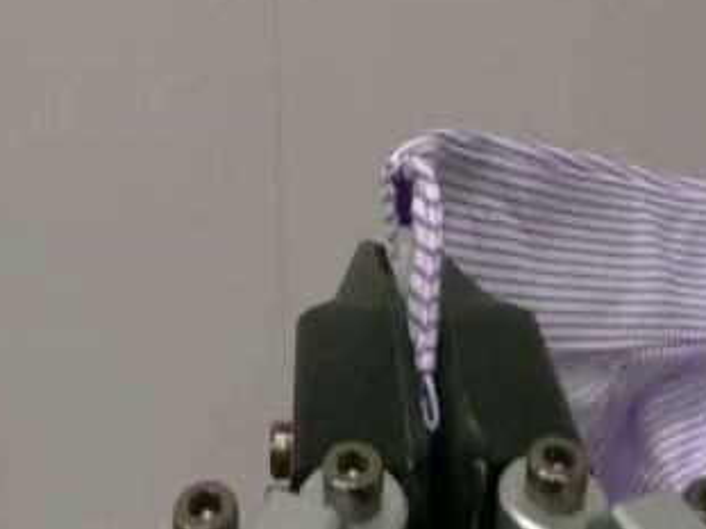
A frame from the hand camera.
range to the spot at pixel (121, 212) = 17 in
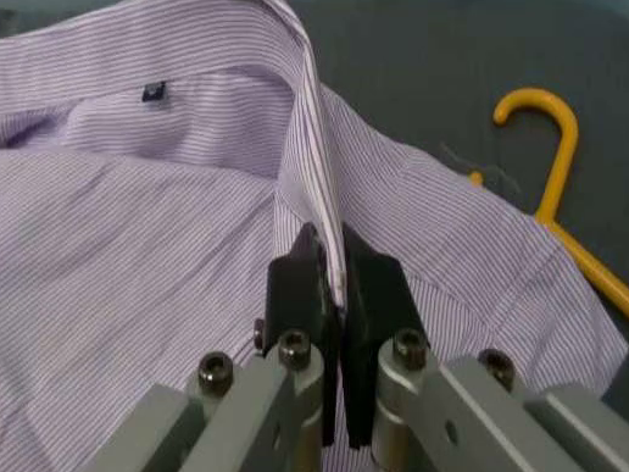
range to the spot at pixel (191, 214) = 8 in
